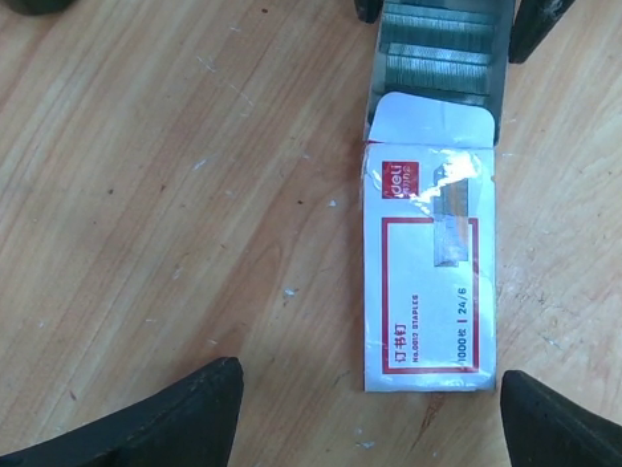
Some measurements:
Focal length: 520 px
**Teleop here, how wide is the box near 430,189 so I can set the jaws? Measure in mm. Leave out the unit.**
36

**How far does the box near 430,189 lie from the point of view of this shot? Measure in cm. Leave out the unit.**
14.2

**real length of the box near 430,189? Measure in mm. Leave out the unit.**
81

